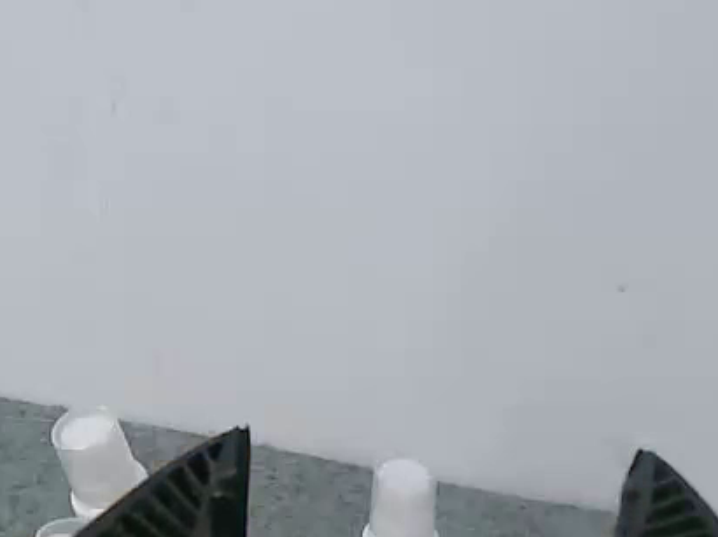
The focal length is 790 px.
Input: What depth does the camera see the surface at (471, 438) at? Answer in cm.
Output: The z-distance from the camera to the surface at (471, 438) is 41.5 cm.
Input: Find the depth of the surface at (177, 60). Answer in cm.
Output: In camera coordinates, the surface at (177, 60) has a depth of 36.2 cm.
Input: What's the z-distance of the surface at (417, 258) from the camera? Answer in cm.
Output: In camera coordinates, the surface at (417, 258) has a depth of 38.3 cm.
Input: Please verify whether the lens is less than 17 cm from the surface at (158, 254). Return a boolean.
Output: false
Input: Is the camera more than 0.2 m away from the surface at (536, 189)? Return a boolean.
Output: true
